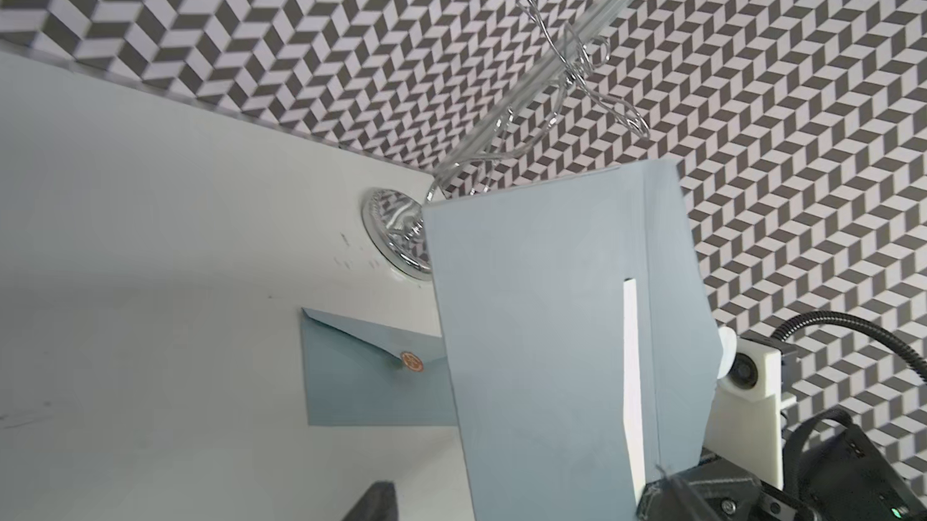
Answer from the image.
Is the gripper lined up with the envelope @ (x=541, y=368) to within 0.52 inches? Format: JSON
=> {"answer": false}
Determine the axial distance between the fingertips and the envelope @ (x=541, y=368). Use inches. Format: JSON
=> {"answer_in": 2.7}
